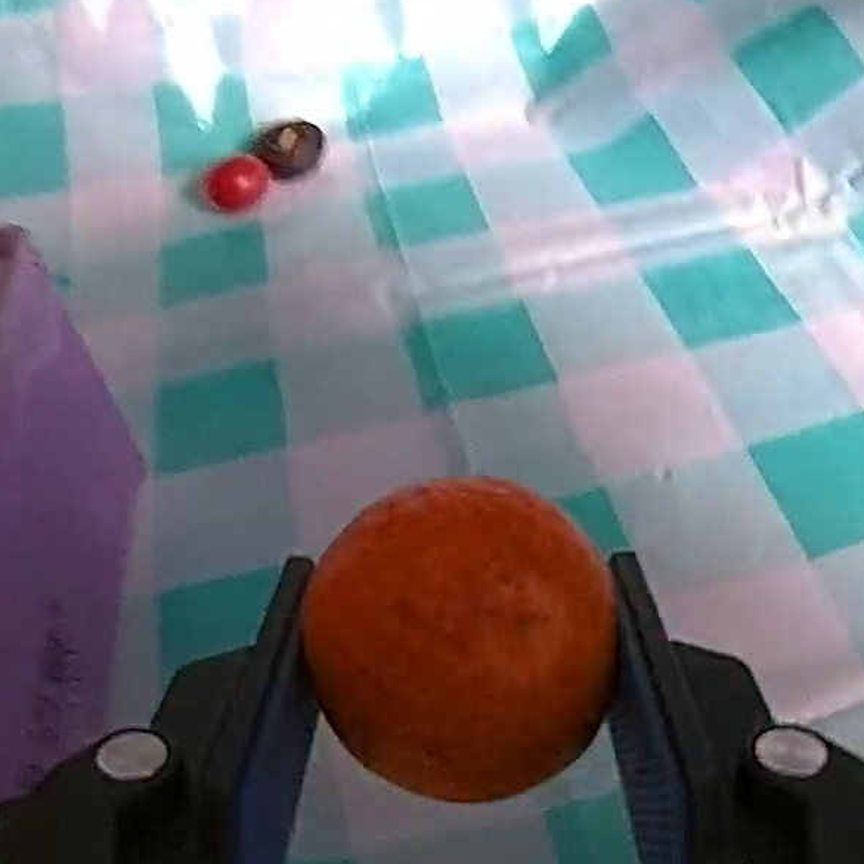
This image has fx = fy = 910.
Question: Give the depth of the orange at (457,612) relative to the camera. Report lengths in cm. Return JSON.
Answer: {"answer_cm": 9.3}

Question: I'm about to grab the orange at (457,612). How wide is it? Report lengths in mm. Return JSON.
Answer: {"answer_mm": 36}

